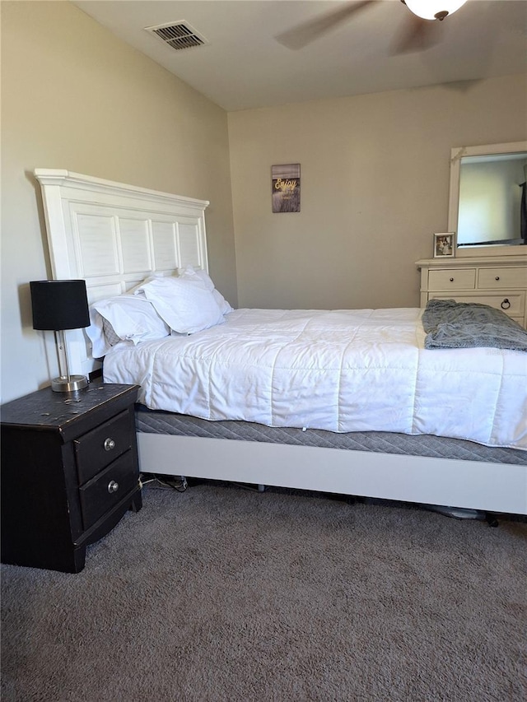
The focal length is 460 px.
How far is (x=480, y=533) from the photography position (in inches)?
72.2

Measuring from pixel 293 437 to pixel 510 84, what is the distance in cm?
337

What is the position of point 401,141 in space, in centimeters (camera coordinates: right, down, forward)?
(115, -174, 383)

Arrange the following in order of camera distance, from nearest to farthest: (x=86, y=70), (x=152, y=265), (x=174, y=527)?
(x=174, y=527)
(x=86, y=70)
(x=152, y=265)

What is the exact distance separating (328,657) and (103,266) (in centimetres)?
199

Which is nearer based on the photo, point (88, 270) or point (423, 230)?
point (88, 270)

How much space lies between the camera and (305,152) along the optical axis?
407 centimetres

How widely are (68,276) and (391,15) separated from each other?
7.28ft

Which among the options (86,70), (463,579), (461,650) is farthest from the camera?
(86,70)

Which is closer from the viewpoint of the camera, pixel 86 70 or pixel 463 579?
pixel 463 579

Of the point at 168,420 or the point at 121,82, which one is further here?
the point at 121,82

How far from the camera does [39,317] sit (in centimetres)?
189

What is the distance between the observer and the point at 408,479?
184 cm

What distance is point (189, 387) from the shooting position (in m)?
2.03

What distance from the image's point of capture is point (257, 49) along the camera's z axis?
2885mm

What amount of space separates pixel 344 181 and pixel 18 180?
2.81m

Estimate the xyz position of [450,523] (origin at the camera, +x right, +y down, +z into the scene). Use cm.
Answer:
(77, 72, 191)

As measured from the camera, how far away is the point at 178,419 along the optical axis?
2.10 m

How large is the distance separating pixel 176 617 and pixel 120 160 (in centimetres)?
239

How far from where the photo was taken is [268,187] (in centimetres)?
422

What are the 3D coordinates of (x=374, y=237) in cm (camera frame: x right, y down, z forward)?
(97, -100, 404)

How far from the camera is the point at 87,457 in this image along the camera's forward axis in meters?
1.74

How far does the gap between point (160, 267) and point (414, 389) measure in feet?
6.08
